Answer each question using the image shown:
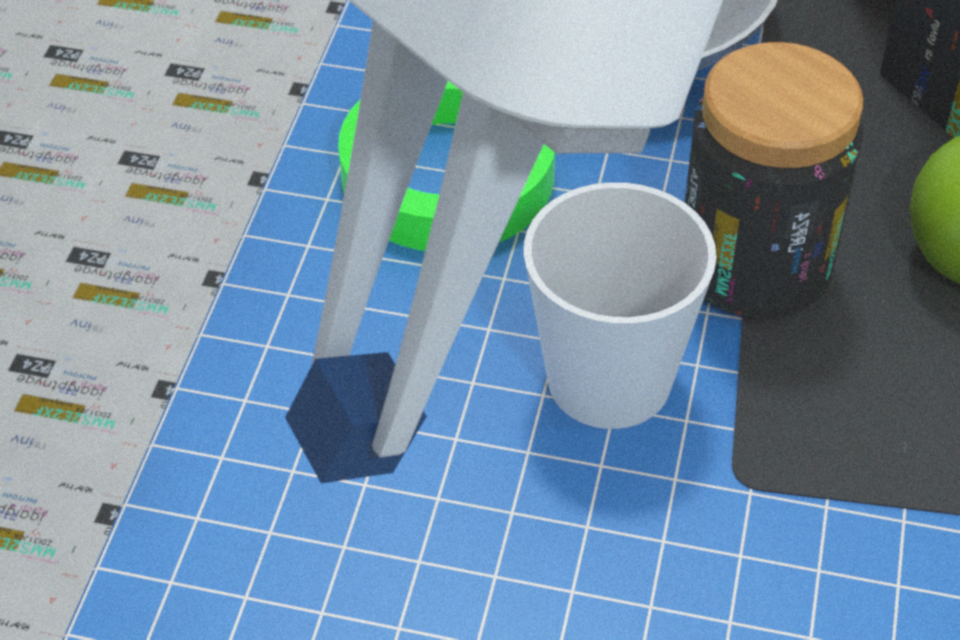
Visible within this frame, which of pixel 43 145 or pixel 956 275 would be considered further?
pixel 43 145

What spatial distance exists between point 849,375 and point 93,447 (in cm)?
114.2

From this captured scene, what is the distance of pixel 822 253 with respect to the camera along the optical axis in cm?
76.6

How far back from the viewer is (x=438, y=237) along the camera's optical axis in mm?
364

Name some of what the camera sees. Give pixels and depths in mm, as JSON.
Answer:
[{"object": "cup", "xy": [616, 276], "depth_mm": 764}]

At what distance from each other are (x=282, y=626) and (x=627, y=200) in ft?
0.76

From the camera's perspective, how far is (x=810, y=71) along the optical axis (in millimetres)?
737

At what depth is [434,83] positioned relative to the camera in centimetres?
38.0

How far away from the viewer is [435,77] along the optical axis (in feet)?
1.24

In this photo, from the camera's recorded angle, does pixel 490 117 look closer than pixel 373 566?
Yes

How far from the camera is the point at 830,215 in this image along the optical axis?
747 mm

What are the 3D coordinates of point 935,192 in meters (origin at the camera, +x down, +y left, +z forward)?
(-0.058, -0.206, 0.772)

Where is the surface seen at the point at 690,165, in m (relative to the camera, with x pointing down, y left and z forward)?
(-0.069, -0.094, 0.761)

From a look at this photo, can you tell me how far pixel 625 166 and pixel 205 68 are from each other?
1365 mm

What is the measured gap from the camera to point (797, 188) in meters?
0.72

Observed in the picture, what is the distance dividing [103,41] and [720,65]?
1570mm

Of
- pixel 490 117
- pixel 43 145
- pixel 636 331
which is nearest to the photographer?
pixel 490 117

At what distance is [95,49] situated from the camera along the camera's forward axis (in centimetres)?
216.6
